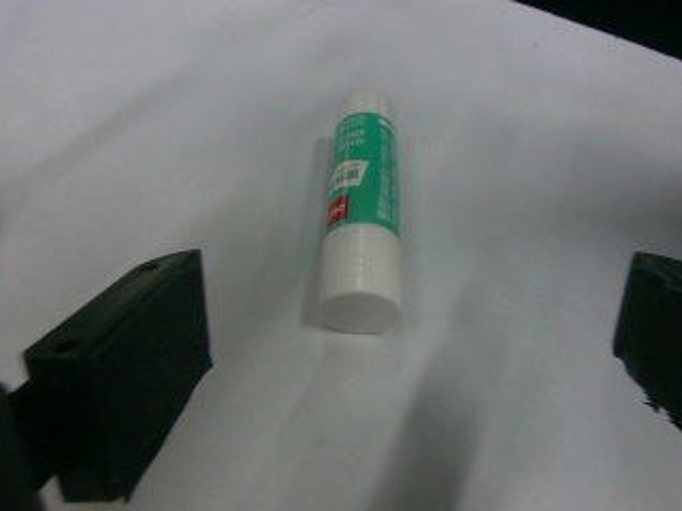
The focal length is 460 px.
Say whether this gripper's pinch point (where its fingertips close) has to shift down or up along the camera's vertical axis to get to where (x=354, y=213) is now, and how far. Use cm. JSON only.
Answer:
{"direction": "up", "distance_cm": 2.1}

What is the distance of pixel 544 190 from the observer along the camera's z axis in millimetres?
199

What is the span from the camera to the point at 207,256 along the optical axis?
16.3cm

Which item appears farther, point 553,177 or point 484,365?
point 553,177

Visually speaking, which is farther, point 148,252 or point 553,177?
point 553,177

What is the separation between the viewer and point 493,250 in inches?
6.93

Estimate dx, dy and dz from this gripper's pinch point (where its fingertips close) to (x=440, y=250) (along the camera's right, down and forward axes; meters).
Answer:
(0.021, -0.010, 0.061)

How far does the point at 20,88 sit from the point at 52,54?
0.03 m

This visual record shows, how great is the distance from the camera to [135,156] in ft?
0.61

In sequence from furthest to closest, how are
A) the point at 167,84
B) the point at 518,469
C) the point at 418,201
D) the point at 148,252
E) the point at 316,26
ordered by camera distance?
the point at 316,26
the point at 167,84
the point at 418,201
the point at 148,252
the point at 518,469

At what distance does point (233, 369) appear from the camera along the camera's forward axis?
140mm

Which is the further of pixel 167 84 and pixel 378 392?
pixel 167 84

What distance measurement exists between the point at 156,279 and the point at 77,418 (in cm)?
2.6

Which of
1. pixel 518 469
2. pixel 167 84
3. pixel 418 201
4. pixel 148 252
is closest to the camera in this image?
pixel 518 469

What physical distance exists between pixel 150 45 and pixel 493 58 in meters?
0.18

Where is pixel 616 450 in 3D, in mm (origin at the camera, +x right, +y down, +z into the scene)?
(84, 59, 135)

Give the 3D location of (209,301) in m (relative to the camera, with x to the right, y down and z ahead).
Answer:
(-0.042, 0.015, 0.153)

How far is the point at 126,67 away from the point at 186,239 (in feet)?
0.35

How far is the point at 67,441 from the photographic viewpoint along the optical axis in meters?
0.07

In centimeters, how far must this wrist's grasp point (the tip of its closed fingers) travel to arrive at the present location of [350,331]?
4.2

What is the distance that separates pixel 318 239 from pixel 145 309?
0.10 metres

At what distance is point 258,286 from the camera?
0.518 ft

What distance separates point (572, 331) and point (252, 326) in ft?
0.36

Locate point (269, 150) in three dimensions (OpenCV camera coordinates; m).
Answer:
(-0.030, -0.044, 0.197)

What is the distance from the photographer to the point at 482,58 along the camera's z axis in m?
0.26

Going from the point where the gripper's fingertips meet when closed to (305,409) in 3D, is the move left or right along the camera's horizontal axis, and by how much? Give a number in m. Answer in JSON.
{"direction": "left", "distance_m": 0.026}

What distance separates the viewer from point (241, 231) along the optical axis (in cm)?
17.1
